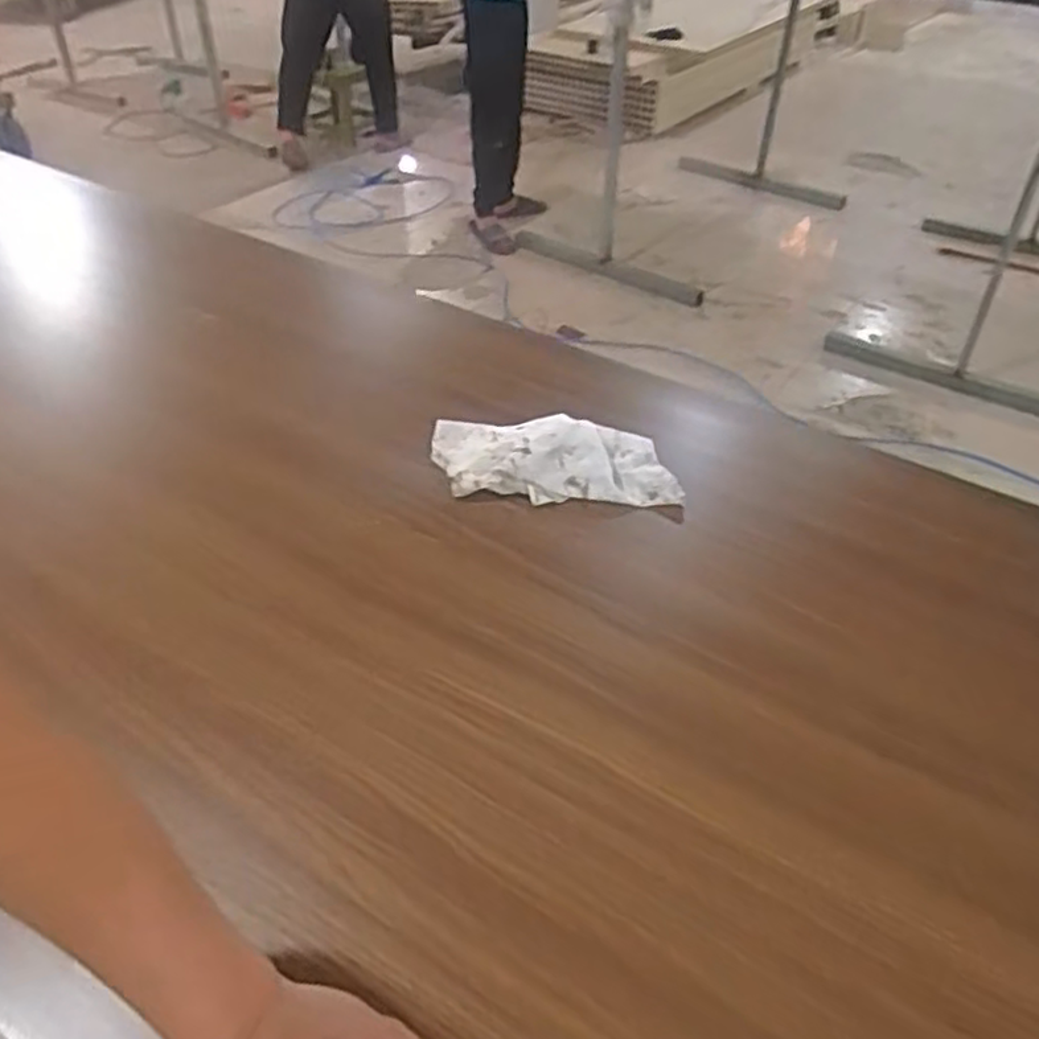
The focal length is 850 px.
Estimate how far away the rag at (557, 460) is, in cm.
83.1
